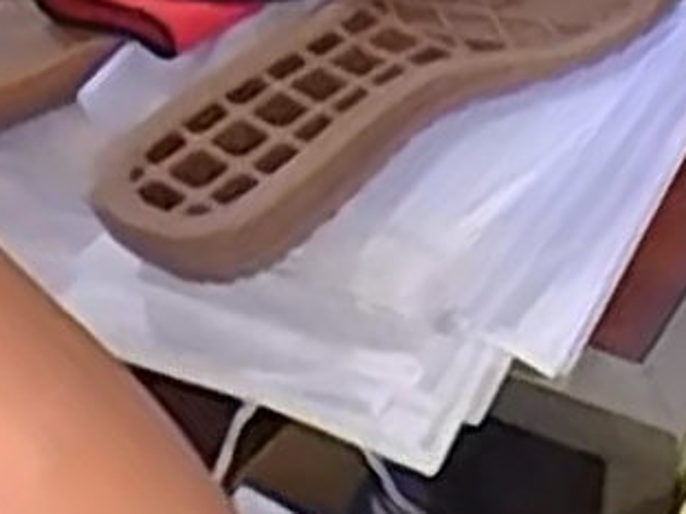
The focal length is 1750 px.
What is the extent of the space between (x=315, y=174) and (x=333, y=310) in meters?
0.048

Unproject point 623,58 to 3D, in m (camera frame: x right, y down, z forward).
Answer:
(0.109, -0.078, 0.676)

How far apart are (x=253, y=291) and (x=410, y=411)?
7.5 centimetres

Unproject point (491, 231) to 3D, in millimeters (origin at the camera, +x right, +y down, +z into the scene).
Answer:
(53, -9, 627)

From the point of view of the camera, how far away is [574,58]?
675 mm

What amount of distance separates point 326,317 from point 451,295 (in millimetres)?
44

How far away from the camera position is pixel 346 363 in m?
0.597

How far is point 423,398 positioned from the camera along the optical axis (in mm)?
587

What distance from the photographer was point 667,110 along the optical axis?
0.668 metres

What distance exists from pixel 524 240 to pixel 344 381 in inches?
3.39

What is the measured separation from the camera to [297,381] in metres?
0.602

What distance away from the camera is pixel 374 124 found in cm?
63.3

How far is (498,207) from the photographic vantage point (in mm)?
633

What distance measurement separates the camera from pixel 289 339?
60.7 cm

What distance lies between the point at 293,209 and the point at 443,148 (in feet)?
0.248

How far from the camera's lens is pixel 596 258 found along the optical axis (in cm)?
62.6

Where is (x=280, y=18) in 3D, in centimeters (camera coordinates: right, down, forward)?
(-2.4, -9.3, 69.1)
